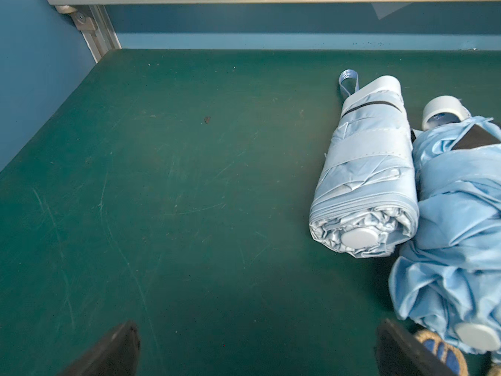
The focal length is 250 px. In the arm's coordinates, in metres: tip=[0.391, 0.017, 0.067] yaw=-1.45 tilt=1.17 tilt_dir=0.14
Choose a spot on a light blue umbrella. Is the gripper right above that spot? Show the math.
Light blue umbrella: pixel (500, 275)
Spot straight below the gripper: (260, 354)
Gap right in the picture ≈ 0.104 m
Gap up in the picture ≈ 0.019 m
Picture right, in the arm's axes = (cos(yaw), sin(yaw)) = (cos(-1.45), sin(-1.45)) = (0.121, -0.993)
Picture up, in the arm's axes = (-sin(yaw), cos(yaw)) = (0.993, 0.121)
Move = gap right · picture right + gap up · picture up = 0.104 · (0.121, -0.993) + 0.019 · (0.993, 0.121) = (0.031, -0.101) m
New position = tip + move = (0.391, 0.017) + (0.031, -0.101) = (0.422, -0.084) m
Distance to move = √(0.031² + (-0.101)²) = 0.106 m
Lined up (within 0.02 m)? 0.106 ≥ 0.02, so no
